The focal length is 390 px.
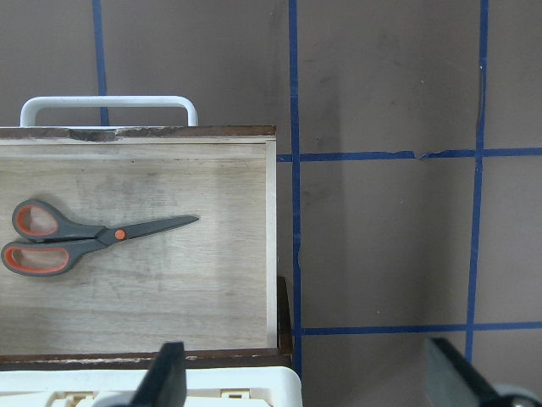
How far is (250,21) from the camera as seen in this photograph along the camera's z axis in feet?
1.584

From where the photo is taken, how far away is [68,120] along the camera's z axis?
50.1 centimetres

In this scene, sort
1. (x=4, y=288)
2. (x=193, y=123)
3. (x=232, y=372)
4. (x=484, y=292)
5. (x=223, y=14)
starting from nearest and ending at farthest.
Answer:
1. (x=232, y=372)
2. (x=193, y=123)
3. (x=4, y=288)
4. (x=223, y=14)
5. (x=484, y=292)

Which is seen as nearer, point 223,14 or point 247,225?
point 247,225

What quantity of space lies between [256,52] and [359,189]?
0.217 metres

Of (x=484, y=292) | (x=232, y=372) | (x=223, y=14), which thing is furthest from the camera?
(x=484, y=292)

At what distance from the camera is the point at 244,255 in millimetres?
394

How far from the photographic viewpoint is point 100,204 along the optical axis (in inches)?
15.51

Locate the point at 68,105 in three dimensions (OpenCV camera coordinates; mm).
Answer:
(-197, -90, 370)

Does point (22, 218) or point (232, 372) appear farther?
point (22, 218)

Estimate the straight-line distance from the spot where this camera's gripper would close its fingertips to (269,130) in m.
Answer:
0.213

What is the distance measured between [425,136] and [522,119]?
4.94 inches

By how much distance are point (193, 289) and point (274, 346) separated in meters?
0.101

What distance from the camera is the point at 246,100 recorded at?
0.496m

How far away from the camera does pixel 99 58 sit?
1.606 feet

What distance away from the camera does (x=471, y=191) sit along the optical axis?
20.07 inches

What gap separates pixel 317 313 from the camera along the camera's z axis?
533 mm

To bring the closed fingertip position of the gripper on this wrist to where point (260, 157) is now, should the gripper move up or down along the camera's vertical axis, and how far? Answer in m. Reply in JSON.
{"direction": "up", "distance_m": 0.102}

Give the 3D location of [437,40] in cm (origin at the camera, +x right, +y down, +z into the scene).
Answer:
(20.0, -19.9, 48.5)

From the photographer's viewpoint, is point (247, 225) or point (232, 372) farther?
point (247, 225)

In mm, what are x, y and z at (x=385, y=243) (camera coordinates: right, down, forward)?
(146, 57, 520)

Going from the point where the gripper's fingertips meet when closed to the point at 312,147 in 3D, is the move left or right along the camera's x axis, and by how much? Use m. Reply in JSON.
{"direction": "right", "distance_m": 0.037}

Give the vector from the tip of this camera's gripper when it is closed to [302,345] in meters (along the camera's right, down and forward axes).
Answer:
(0.026, 0.139, 0.380)

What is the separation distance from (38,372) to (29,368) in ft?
0.046

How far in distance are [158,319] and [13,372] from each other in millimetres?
128

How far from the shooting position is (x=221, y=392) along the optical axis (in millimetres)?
297

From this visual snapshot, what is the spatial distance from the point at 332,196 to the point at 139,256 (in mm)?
249
